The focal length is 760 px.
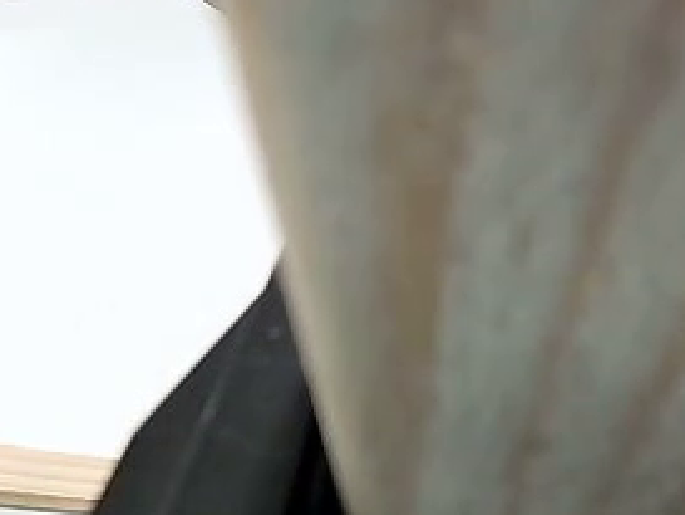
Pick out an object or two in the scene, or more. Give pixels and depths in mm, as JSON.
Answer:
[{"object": "leg", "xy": [543, 197], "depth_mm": 45}]

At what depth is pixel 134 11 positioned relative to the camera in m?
0.870

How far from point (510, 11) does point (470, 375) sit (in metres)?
0.025

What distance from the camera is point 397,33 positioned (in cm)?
4.2

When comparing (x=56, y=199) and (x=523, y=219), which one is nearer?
(x=523, y=219)

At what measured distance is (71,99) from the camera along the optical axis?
2.188 ft

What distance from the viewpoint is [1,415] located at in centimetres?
41.4

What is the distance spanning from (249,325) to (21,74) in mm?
654

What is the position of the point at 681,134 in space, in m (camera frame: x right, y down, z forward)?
(0.019, -0.007, 0.041)

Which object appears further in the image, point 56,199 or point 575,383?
point 56,199

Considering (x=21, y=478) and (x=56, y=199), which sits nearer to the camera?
(x=21, y=478)

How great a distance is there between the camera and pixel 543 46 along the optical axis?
1.59 inches

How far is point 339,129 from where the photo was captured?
0.046 m

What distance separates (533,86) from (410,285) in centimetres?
1.6

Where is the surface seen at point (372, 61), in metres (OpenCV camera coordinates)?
(0.002, -0.011, 0.043)

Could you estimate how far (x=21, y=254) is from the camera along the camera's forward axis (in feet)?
1.655

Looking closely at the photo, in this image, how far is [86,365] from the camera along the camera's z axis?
1.508ft

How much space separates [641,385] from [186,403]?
1.47 inches
